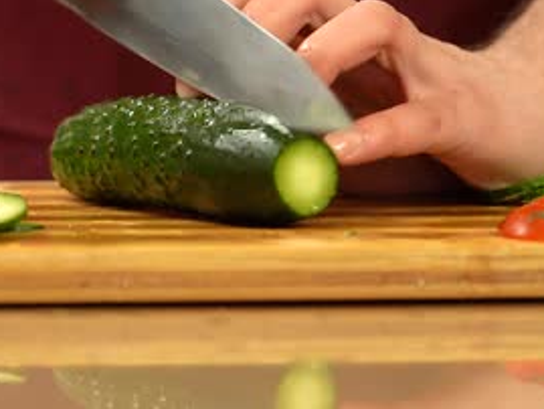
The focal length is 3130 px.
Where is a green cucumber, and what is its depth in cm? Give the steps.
Position in the image: (195, 160)
Edge pixels: (51, 144), (338, 179)
Size in pixels = sqrt((338 - 51)^2 + (179 - 144)^2) = 289 px
Physical size ≈ 13.1 cm
Distance from the camera = focal length * physical size / size in pixels = 3130 * 13.1 / 289 = 141.9 cm
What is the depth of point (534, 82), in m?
1.53
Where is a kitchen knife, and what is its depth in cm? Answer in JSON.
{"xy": [189, 27], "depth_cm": 146.7}
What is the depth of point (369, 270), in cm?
132.4
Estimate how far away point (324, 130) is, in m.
1.44
